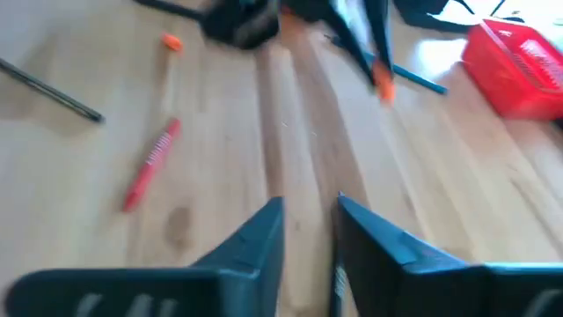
How far must the end effector move forward until its tips are level with the orange eraser located at (172, 42)? Answer in cm. Answer: Roughly 21.7 centimetres
Fingertips: closer than 30 centimetres to the red crayon? True or false? Answer: True
Which horizontal and vertical shift centers the end effector on the dark pencil located at (10, 70)? Answer in cm. Answer: Left: 23.6 centimetres / up: 4.2 centimetres
What forward advance puts the fingertips level with the dark pencil located at (10, 70)? Answer in cm. Answer: Roughly 14.5 centimetres
In the wrist image, what vertical offset does the orange eraser located at (172, 42) have from the end effector's pointing axis? Answer in cm. Answer: Up: 6.5 centimetres
right of the claw: the orange eraser located at (172, 42)? True or false? Answer: False
